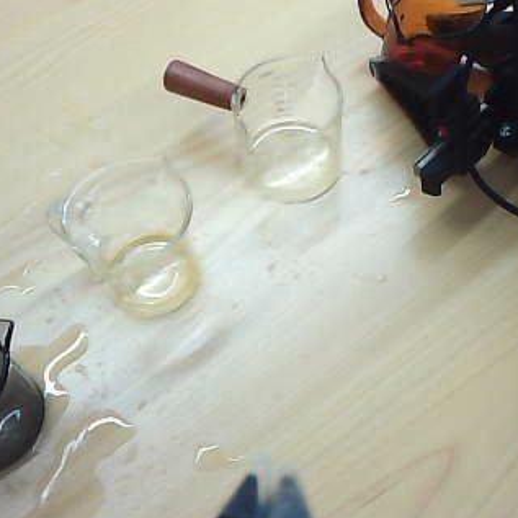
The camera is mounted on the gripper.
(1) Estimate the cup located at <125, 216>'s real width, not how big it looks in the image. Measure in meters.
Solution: 0.070 m
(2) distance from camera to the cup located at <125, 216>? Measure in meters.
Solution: 0.421 m
